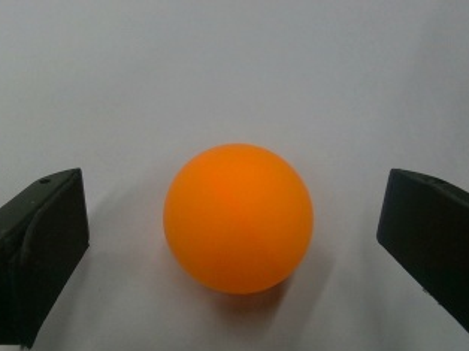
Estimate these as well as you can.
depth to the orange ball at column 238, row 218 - 7.5 centimeters
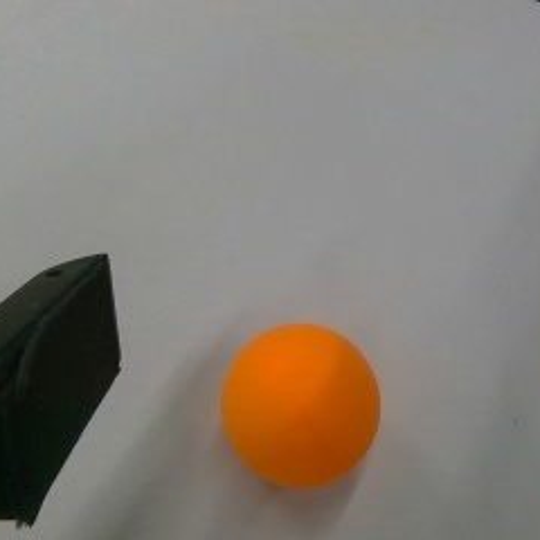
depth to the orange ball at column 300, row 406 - 11.0 centimeters
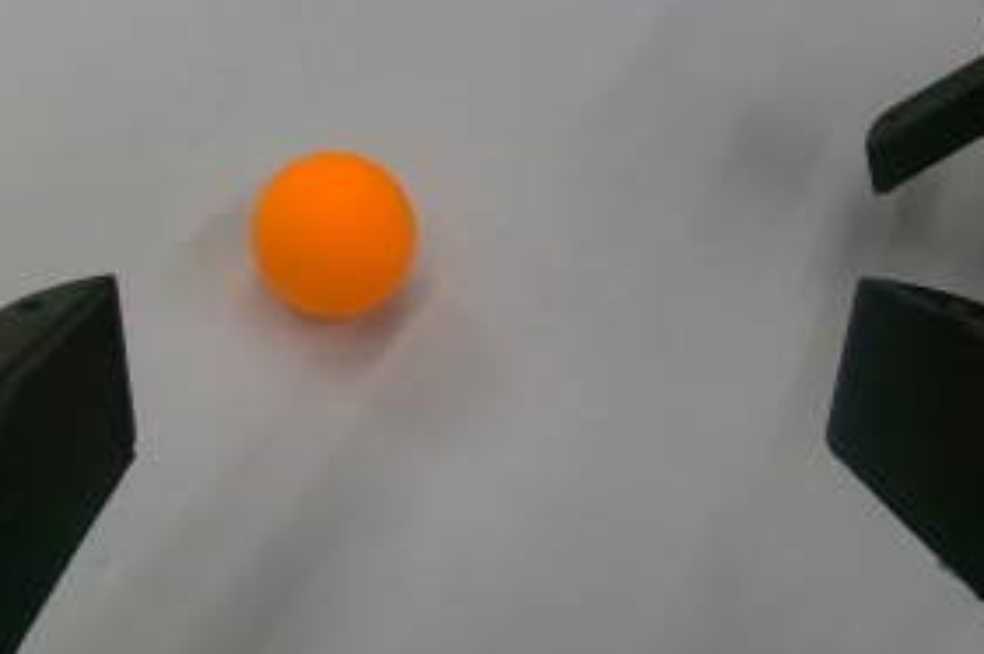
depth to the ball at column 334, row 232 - 17.2 centimeters
